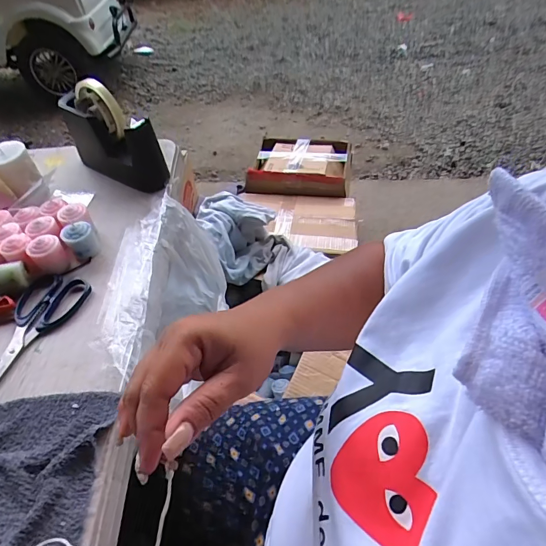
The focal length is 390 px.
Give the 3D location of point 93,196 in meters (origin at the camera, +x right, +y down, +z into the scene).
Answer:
(-0.281, -0.119, 0.613)

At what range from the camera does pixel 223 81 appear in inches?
104.85

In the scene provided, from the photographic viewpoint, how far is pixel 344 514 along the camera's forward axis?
226 mm

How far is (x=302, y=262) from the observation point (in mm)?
881

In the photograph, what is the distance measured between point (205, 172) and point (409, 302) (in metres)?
1.861

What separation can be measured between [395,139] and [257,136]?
28.38 inches

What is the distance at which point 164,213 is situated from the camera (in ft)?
1.908

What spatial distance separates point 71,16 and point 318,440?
110.38 inches

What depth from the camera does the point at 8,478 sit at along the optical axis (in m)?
0.337

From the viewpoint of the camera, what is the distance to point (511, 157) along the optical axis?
6.190 feet

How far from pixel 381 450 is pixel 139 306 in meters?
0.330

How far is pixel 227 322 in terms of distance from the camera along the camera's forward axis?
25.4 centimetres

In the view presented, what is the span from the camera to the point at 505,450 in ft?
0.479

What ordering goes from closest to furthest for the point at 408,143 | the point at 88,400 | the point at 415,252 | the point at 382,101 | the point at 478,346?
the point at 478,346 → the point at 415,252 → the point at 88,400 → the point at 408,143 → the point at 382,101

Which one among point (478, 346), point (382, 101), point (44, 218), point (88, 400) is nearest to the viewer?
point (478, 346)

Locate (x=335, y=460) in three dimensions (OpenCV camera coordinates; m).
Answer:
(0.039, 0.118, 0.246)

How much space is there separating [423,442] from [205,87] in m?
2.780

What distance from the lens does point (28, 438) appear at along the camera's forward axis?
0.362 metres

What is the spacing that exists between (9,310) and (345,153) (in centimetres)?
120.2

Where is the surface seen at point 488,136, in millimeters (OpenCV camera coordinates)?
(1092, -693, 1990)

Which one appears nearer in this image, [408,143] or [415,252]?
[415,252]

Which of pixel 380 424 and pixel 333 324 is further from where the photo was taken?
pixel 333 324
